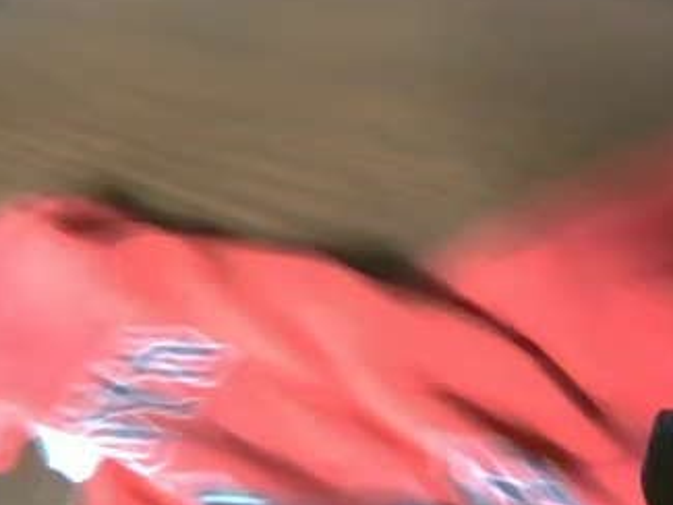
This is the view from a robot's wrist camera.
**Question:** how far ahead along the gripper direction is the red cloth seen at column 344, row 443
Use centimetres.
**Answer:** 15.5 cm

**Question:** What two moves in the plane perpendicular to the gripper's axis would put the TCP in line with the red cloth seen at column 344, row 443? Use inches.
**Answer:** 0.6 in to the right; 5.5 in down

